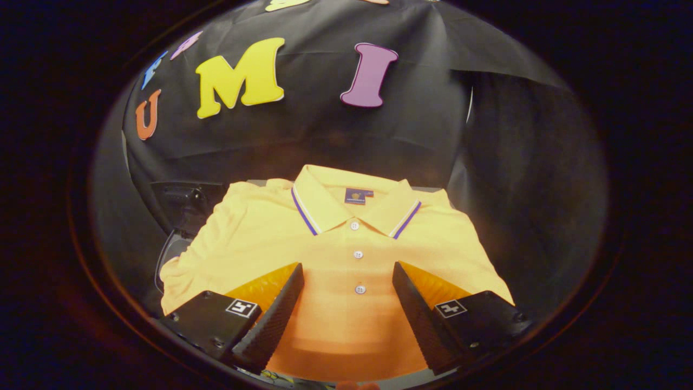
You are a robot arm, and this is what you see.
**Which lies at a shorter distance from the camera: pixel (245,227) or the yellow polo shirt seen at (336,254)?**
The yellow polo shirt seen at (336,254) is nearer the lens.

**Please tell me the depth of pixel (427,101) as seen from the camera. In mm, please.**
It's 427 mm away.

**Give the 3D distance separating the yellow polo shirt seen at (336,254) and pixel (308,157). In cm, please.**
They're about 50.6 cm apart.

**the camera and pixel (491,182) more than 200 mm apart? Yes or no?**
Yes

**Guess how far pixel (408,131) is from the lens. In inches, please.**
20.0 in.

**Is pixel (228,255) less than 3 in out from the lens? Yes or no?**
No

